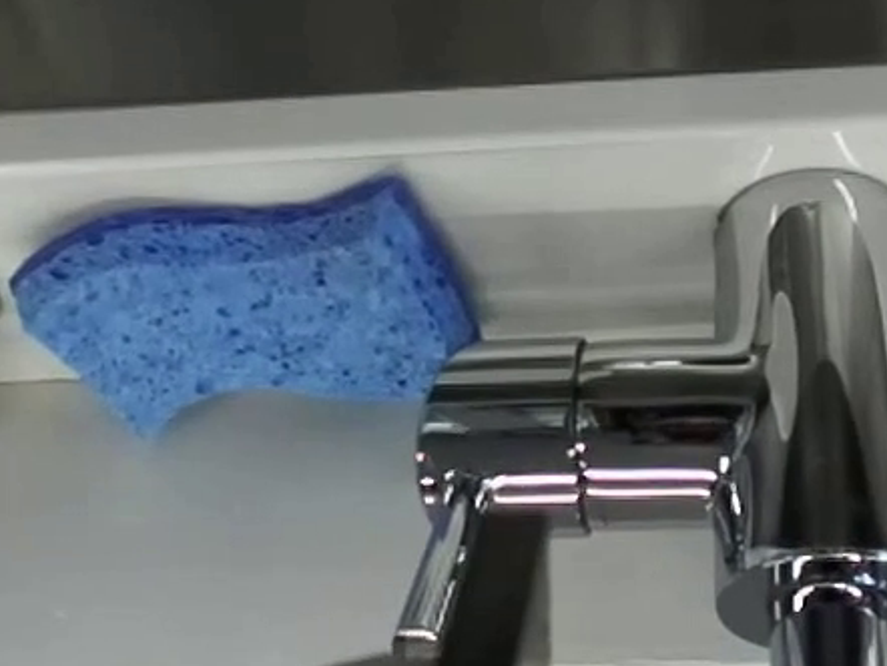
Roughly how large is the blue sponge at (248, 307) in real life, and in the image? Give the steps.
True size ≈ 11.2 cm
Edge pixels: (37, 336), (462, 279)
Apparent size = √((462 - 37)² + (336 - 279)²) = 429 px
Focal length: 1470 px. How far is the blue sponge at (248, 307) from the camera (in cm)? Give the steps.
Distance from the camera = focal length × true size / apparent size = 1470 × 11.2 / 429 = 38.4 cm
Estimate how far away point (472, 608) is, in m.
0.132
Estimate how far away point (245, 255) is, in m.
0.377
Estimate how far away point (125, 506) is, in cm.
42.2
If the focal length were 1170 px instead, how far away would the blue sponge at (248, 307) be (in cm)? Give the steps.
Distance from the camera = focal length × true size / apparent size = 1170 × 11.2 / 429 = 30.5 cm
